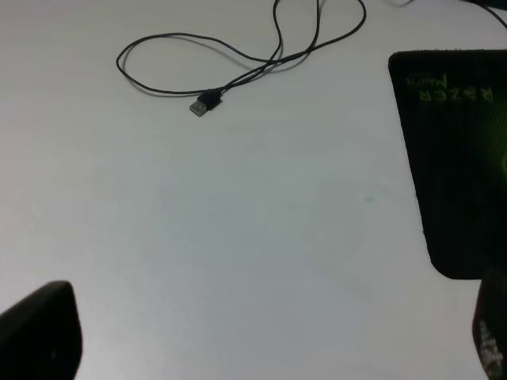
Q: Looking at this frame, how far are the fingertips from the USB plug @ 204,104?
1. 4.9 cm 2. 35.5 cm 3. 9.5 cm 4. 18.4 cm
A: 2
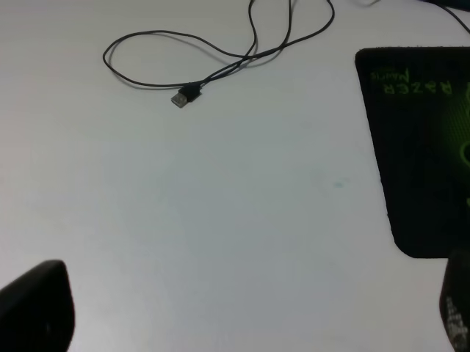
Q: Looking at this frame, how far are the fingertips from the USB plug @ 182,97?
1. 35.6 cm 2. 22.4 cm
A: 1
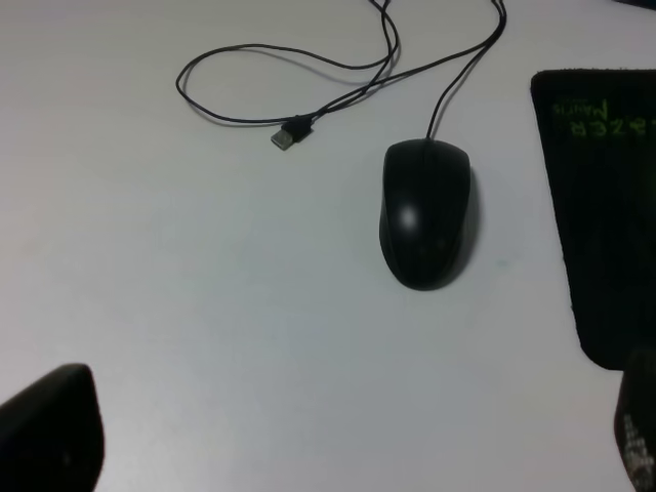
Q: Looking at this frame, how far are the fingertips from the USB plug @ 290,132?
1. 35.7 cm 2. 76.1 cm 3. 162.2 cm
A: 1
